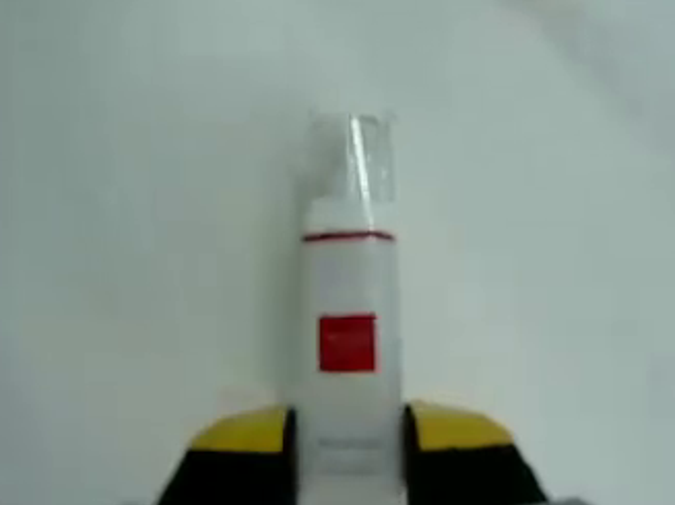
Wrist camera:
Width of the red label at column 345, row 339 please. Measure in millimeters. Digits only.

14

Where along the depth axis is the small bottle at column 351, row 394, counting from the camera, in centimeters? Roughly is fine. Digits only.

10

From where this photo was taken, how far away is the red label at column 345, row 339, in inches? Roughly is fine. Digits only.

4

